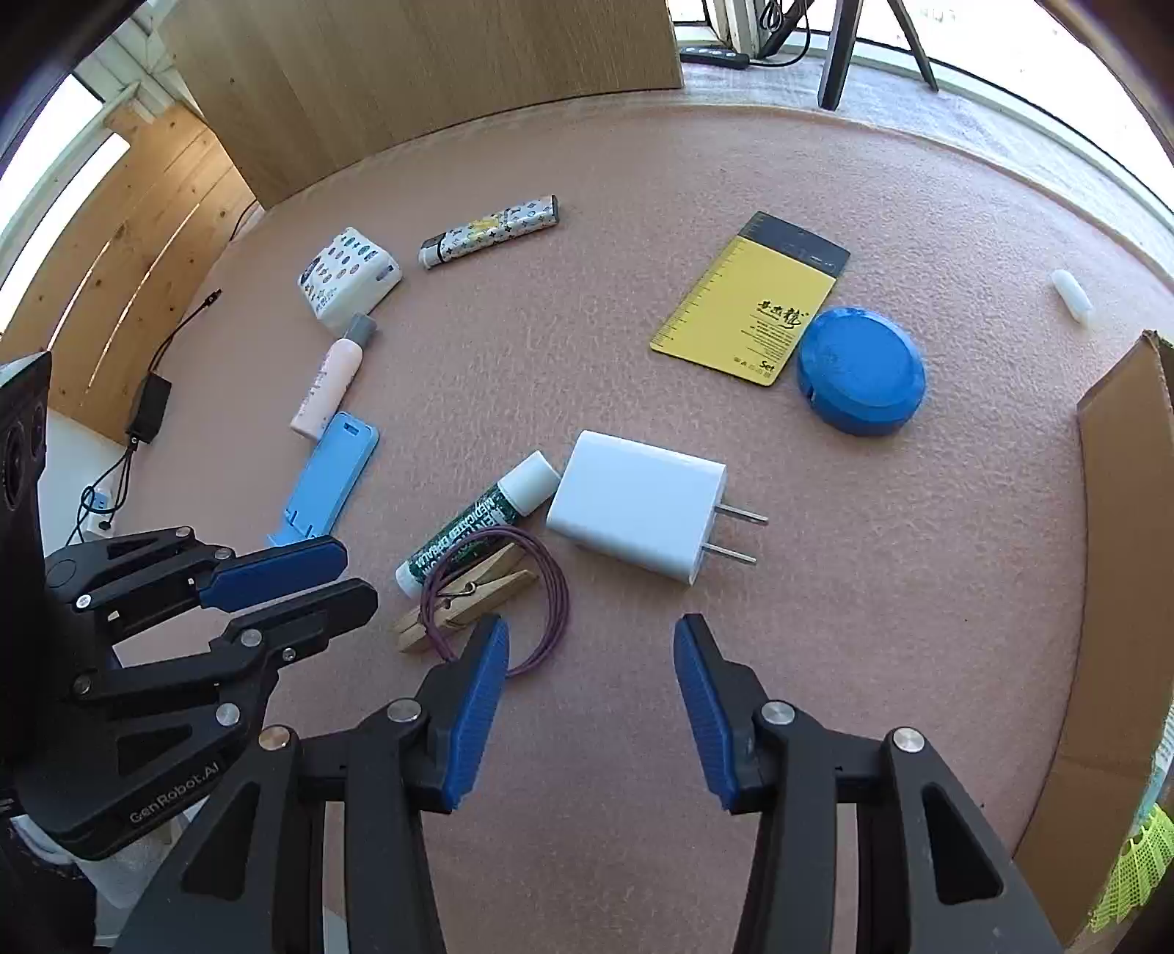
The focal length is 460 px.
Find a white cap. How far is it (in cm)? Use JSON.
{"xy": [532, 481], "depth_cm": 14.9}
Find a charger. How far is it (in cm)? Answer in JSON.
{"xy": [646, 505], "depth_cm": 12.8}
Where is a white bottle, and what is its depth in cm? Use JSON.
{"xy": [344, 356], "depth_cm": 19.8}
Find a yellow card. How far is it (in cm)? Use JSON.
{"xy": [748, 312], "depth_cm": 15.8}
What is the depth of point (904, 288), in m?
0.143
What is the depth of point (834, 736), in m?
0.068
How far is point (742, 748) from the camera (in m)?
0.068
